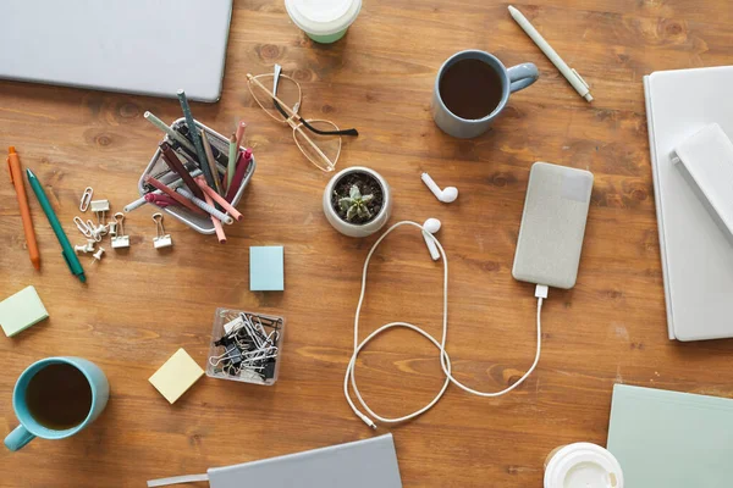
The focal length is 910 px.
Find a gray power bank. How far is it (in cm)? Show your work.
Pixel: (552, 226)
Endpoints: (543, 283), (563, 166)
Span in pixels = √((563 − 543)² + (283 − 166)²) = 119 px
Real span ≈ 13.2 cm
Depth = focal length × real span ÷ span in pixels = 910 × 13.2 ÷ 119 = 100.9 cm
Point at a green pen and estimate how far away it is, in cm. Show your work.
Pixel: (56, 228)
Endpoints: (28, 170), (83, 282)
Span in pixels = √((83 − 28)² + (282 − 170)²) = 125 px
Real span ≈ 13.7 cm
Depth = focal length × real span ÷ span in pixels = 910 × 13.7 ÷ 125 = 99.7 cm
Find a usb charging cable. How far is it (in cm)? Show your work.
Pixel: (419, 331)
Endpoints: (343, 377), (546, 297)
Span in pixels = √((546 − 343)² + (377 − 297)²) = 218 px
Real span ≈ 24.1 cm
Depth = focal length × real span ÷ span in pixels = 910 × 24.1 ÷ 218 = 100.6 cm
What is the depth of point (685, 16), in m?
1.041
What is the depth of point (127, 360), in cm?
100.3
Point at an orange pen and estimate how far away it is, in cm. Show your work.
Pixel: (23, 204)
Endpoints: (10, 147), (38, 269)
Span in pixels = √((38 − 10)² + (269 − 147)²) = 125 px
Real span ≈ 13.9 cm
Depth = focal length × real span ÷ span in pixels = 910 × 13.9 ÷ 125 = 101.2 cm
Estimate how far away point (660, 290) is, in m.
1.015
